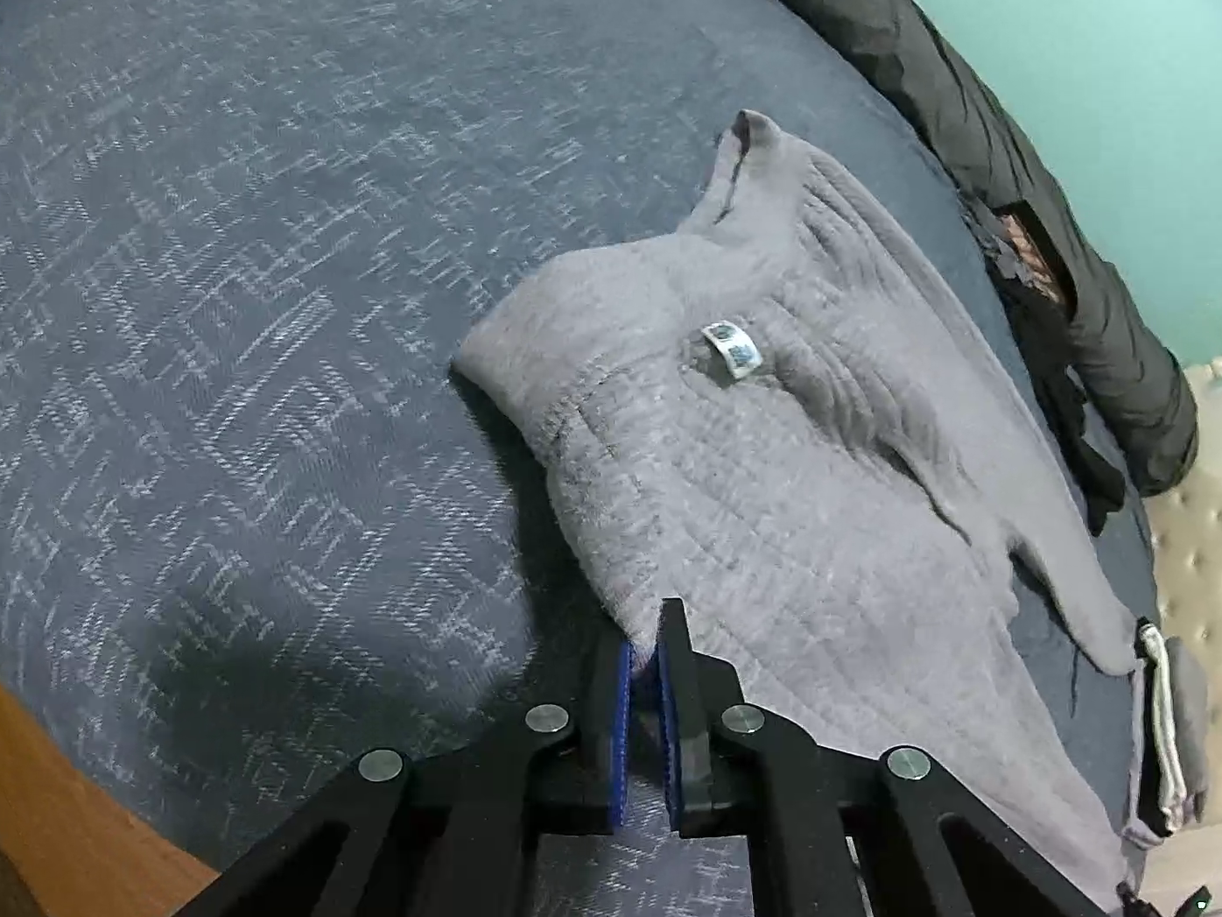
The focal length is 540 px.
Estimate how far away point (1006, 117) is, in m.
0.759
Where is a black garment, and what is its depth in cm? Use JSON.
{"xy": [889, 34], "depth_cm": 63.2}
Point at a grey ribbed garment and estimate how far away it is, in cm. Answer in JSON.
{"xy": [836, 508], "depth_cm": 20.5}
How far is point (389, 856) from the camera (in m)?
0.050
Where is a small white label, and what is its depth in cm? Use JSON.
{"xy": [729, 338], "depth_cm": 18.8}
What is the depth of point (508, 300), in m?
0.153
